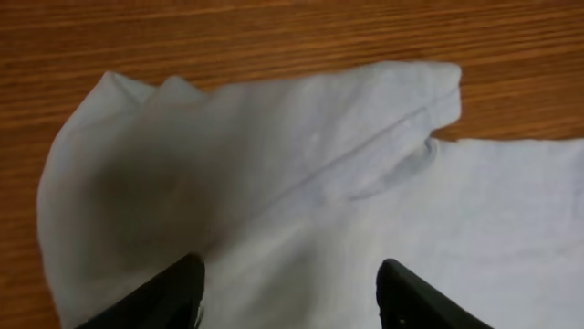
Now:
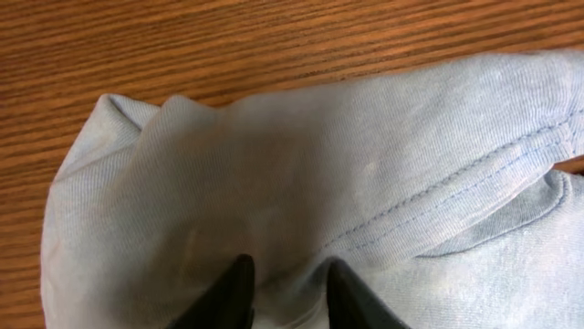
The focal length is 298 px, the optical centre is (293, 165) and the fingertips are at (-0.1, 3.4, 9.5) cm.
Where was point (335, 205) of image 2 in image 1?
[292, 160]
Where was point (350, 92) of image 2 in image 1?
[302, 81]
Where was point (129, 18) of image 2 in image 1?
[129, 14]
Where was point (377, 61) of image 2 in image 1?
[320, 62]
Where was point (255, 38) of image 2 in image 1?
[233, 39]
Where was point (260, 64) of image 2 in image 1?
[236, 58]
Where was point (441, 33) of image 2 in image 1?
[362, 47]
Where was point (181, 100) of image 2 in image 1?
[177, 81]
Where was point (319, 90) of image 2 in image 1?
[280, 79]
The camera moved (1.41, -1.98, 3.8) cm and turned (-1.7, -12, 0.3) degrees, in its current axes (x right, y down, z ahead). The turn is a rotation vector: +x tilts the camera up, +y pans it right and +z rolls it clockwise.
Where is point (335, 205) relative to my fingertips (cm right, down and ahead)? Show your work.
Same point in image 1: (292, 160)
Lens distortion: small
Corrected for the turn = (292, 160) rotated by (1.7, 12, -0.3) degrees = (355, 151)
Parallax in y = 151 - 205 = -54 px
Pixels from centre = 151 - 165 = -14 px
Depth = (focal length · move down - pixels from centre · move ahead) / parallax = (298 · (-1.98) - (-14) · 3.8) / (-54) = (-590.04 - (-53.2)) / (-54) = -536.84 / (-54) = 9.9 cm
Right of the camera = (x - centre x) · depth / focal length = (335 - 293) · 9.9 / 298 = 1.4 cm
Down from the camera = (y - centre y) · depth / focal length = (205 - 165) · 9.9 / 298 = 1.3 cm
From the fingertips = (right, down, depth) - fingertips = (1.4, 1.3, 9.9) - (-0.1, 3.4, 9.5) = (1.5, -2.1, 0.4) cm
Would the fingertips close on that exact spot? maybe
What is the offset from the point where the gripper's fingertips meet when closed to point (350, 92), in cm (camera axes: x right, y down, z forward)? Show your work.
Same point in image 1: (302, 81)
Lens distortion: small
Corrected for the turn = (302, 81) rotated by (1.7, 12, -0.3) degrees = (366, 69)
Parallax in y = 69 - 92 = -23 px
Pixels from centre = 69 - 165 = -96 px
Depth = (focal length · move down - pixels from centre · move ahead) / parallax = (298 · (-1.98) - (-96) · 3.8) / (-23) = (-590.04 - (-364.8)) / (-23) = -225.24 / (-23) = 9.8 cm
Right of the camera = (x - centre x) · depth / focal length = (350 - 293) · 9.8 / 298 = 1.9 cm
Down from the camera = (y - centre y) · depth / focal length = (92 - 165) · 9.8 / 298 = -2.4 cm
From the fingertips = (right, down, depth) - fingertips = (1.9, -2.4, 9.8) - (-0.1, 3.4, 9.5) = (2.0, -5.8, 0.3) cm
Would the fingertips close on that exact spot? no
